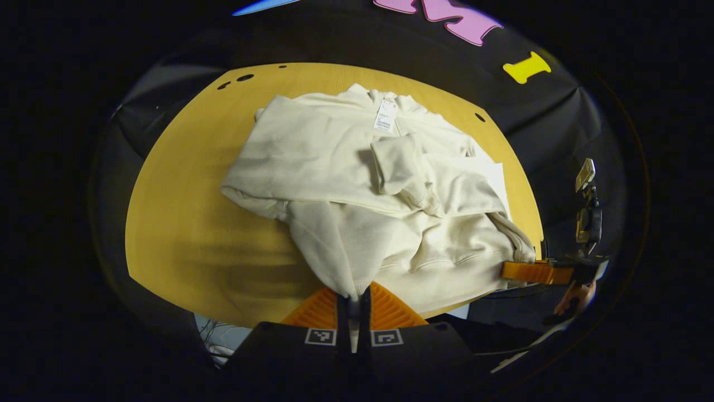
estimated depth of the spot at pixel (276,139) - 23.3 cm
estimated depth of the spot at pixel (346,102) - 31.7 cm
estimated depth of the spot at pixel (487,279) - 20.0 cm
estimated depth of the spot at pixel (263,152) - 21.5 cm
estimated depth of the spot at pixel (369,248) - 17.1 cm
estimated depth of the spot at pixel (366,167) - 25.4 cm
